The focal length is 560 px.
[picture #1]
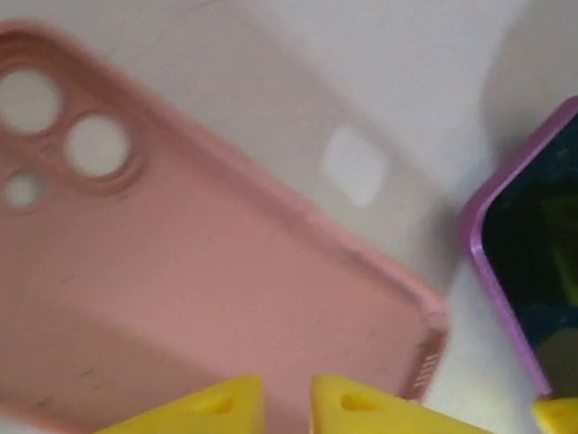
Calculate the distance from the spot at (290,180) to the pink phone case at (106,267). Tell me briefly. Roughly 5.4 centimetres.
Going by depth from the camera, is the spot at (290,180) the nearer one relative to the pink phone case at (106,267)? No.
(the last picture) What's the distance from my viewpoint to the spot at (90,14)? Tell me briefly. Depth: 12.5 centimetres.
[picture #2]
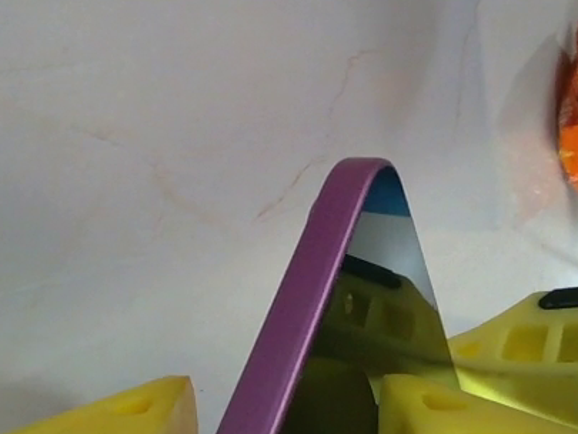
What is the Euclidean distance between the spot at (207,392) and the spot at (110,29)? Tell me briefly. ~10.8 centimetres
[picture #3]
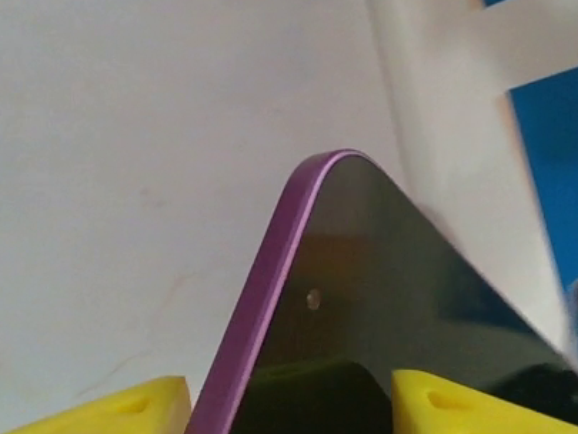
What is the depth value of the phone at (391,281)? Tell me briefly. It's 10.3 centimetres away.
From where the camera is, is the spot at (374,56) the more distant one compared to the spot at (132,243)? Yes.
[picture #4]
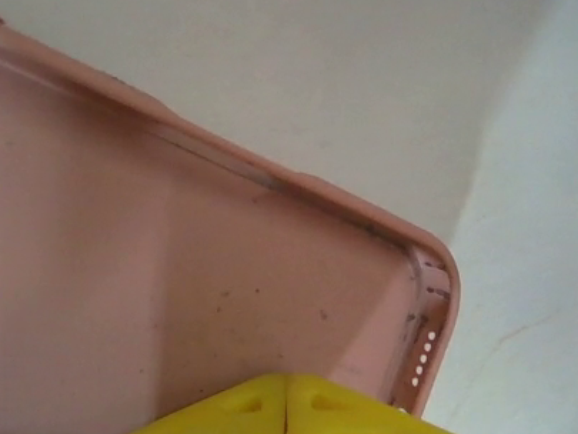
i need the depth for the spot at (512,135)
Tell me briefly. It's 11.7 centimetres away.
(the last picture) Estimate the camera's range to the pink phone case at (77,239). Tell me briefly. Roughly 7.4 centimetres.
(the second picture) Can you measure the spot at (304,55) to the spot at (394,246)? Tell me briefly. Straight line: 12.2 centimetres.
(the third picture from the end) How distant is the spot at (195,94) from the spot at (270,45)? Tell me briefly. About 4.0 centimetres apart.
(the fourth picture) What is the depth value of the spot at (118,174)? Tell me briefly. 7.6 centimetres from the camera.
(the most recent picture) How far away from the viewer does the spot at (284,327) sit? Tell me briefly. Looks like 9.4 centimetres.
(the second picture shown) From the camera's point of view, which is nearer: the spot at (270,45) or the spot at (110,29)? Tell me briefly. Pretty sure it's the spot at (110,29).
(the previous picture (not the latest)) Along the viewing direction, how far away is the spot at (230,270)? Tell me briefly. That's 34.4 centimetres.
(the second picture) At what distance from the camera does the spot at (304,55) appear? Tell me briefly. Depth: 20.5 centimetres.
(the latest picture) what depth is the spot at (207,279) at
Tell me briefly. The depth is 8.5 centimetres.
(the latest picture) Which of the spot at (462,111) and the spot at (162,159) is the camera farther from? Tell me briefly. The spot at (462,111), by depth.
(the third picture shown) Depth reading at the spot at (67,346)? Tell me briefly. Somewhere near 23.7 centimetres.
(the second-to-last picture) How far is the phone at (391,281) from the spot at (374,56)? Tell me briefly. The distance is about 61.8 centimetres.
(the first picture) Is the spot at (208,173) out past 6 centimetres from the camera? Yes.
